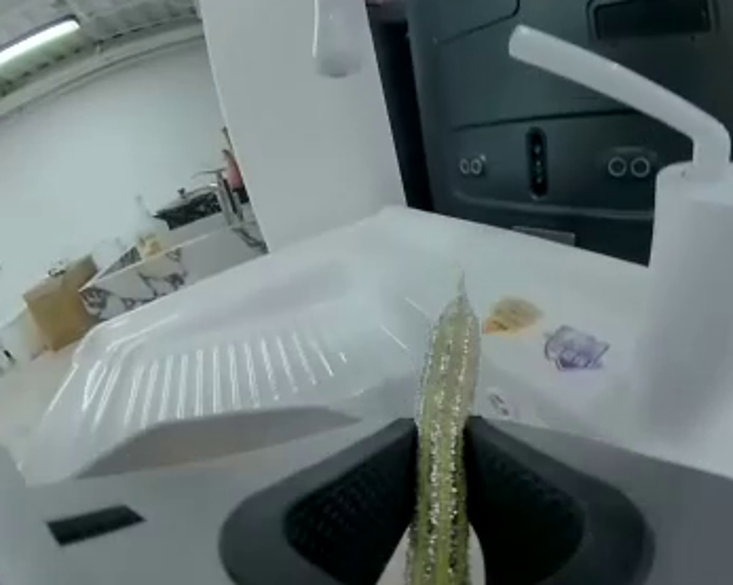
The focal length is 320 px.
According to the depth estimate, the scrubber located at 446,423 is 97 mm from the camera.
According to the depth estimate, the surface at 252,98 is 394 mm from the camera.
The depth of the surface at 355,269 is 402 mm.
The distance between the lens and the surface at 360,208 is 506 mm.
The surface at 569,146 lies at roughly 298 mm from the camera.
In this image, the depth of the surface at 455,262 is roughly 296 mm.
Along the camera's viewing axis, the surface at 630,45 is 189 mm out.
